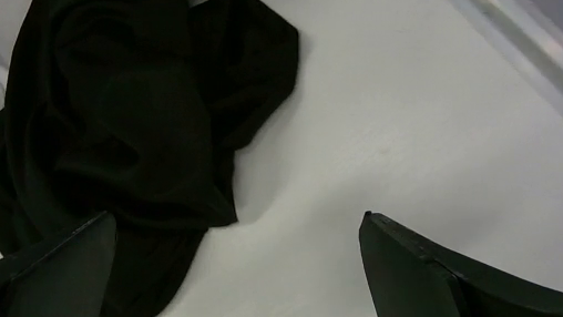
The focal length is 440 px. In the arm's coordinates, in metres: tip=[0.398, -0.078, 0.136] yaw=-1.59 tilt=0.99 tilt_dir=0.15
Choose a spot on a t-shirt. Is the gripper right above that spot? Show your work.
T-shirt: pixel (134, 106)
Where the gripper would land: (292, 216)
Error right in the picture ~ -0.073 m
Error up in the picture ~ 0.059 m
Picture right, in the arm's axes = (cos(yaw), sin(yaw)) = (cos(-1.59), sin(-1.59)) = (-0.019, -1.000)
Picture up, in the arm's axes = (-sin(yaw), cos(yaw)) = (1.000, -0.019)
Move = error right * picture right + error up * picture up = -0.073 * (-0.019, -1.000) + 0.059 * (1.000, -0.019) = (0.060, 0.072) m
Target = tip + move = (0.398, -0.078) + (0.060, 0.072) = (0.458, -0.006) m
Length of the move = sqrt(0.060**2 + 0.072**2) = 0.094 m
Lined up (within 0.02 m)? 0.094 >= 0.02, so no
